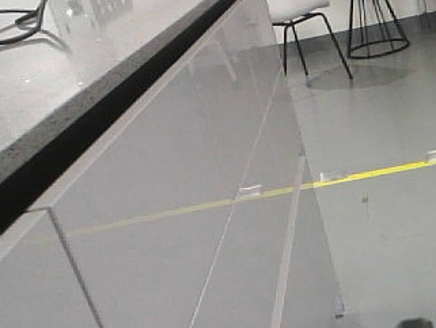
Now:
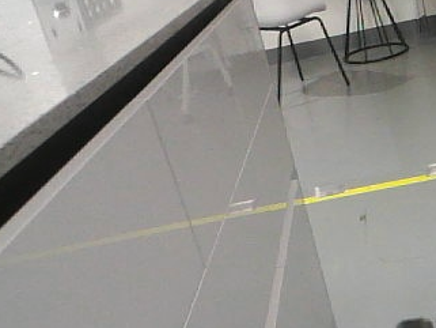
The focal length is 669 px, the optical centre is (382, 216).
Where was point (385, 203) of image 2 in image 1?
[386, 187]
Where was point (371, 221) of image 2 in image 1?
[373, 203]
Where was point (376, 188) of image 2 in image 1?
[378, 174]
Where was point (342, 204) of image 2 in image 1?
[346, 189]
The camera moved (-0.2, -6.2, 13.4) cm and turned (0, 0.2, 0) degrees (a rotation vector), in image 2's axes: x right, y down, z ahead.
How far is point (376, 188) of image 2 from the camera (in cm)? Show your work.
In image 1: (378, 174)
Lens distortion: small
Without the rotation = (378, 174) rotated by (0, -0.2, 0) degrees = (376, 174)
Shift in y = 174 − 188 = -14 px
Pixels from centre = 174 − 216 = -42 px
Depth = (focal length × move down − pixels from centre × move ahead) / shift = (669 × (-6.2) − (-42) × 13.4) / (-14) = (-4147.8 − (-562.8)) / (-14) = -3585 / (-14) = 256.1 cm
